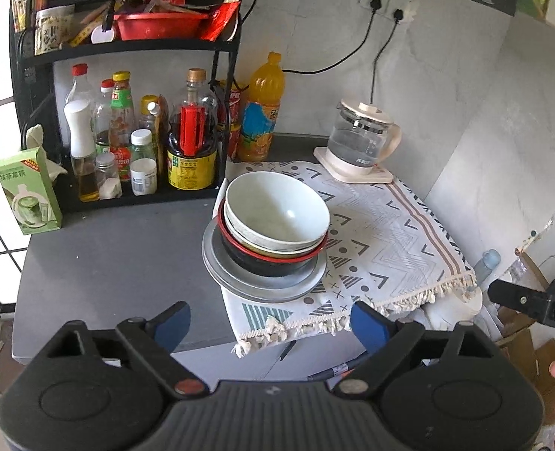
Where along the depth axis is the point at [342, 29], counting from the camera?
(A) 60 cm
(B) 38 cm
A

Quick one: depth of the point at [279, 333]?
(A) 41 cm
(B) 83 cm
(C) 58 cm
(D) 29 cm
A

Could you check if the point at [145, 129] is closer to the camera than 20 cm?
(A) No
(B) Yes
A

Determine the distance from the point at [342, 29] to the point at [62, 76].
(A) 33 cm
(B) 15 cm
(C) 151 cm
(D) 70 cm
D

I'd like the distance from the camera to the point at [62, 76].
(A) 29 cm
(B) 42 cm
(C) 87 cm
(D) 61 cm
B

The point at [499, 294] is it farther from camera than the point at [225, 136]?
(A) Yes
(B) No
B

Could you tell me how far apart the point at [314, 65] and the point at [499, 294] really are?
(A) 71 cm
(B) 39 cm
A

